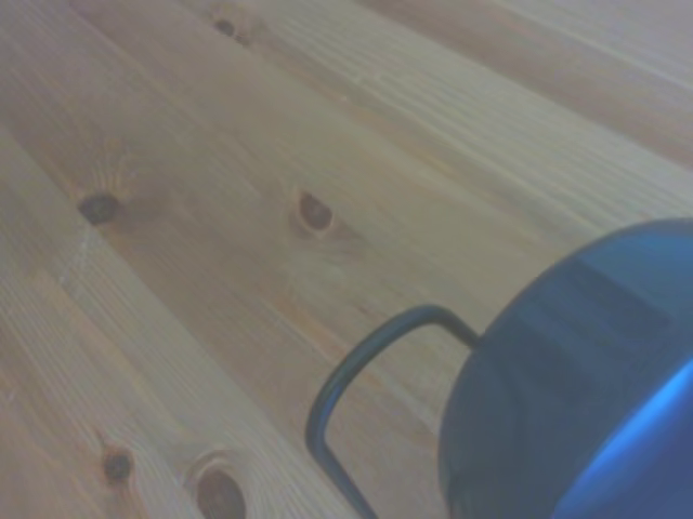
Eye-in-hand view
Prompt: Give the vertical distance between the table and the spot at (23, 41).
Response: Around 0.0 centimeters.

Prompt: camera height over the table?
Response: Around 27.1 centimeters.

